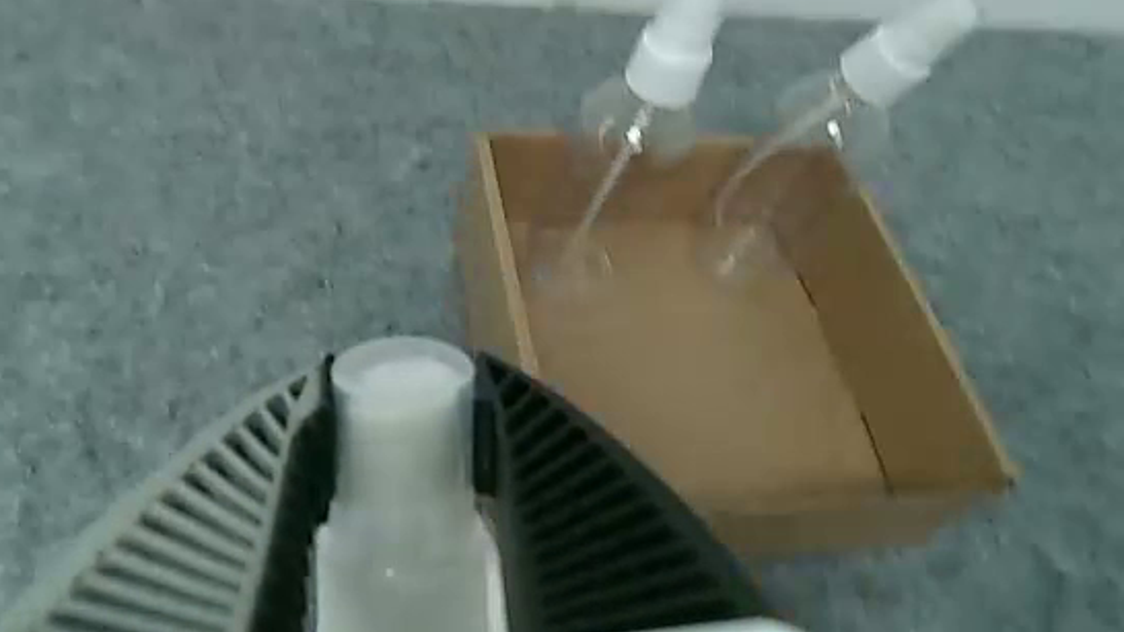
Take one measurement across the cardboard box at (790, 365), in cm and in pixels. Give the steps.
Real size ~ 22.2 cm
Edge pixels: (493, 136), (968, 503)
Size in pixels = sqrt((968 - 493)**2 + (503 - 136)**2) = 600 px
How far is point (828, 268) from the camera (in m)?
0.42
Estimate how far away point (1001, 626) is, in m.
0.34
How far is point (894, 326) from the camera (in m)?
0.38
